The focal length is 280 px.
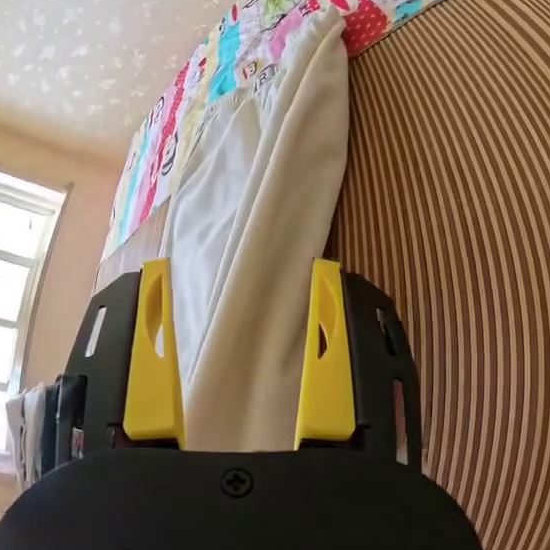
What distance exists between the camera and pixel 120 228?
3.329 ft

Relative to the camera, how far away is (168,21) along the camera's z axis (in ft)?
2.578

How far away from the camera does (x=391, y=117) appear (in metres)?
0.228

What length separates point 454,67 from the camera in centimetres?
18.4

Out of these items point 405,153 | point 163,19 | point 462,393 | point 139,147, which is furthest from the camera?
point 139,147

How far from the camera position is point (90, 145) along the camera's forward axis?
1.466 metres

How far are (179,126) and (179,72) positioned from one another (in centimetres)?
58.5

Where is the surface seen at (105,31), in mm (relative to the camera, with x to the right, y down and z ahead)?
(-677, -1035, 769)

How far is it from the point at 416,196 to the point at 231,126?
32.5cm

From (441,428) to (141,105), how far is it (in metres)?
1.658

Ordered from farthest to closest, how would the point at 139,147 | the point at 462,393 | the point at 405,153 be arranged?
the point at 139,147
the point at 405,153
the point at 462,393

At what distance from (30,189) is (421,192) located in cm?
213.1

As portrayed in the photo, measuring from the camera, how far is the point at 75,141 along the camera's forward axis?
1408 millimetres

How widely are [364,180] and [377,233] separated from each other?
0.054 metres

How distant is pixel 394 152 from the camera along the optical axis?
0.219 metres

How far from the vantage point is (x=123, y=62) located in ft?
3.090

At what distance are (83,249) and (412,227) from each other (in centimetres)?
180.5

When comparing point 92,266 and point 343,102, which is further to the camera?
point 92,266

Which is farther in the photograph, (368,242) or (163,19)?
(163,19)

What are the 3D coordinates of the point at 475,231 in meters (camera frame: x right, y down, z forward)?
(0.134, -0.027, 0.161)

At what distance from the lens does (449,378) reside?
15.2cm

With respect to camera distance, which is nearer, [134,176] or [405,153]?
[405,153]

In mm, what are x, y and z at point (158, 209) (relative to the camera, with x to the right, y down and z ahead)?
(-295, -168, 663)
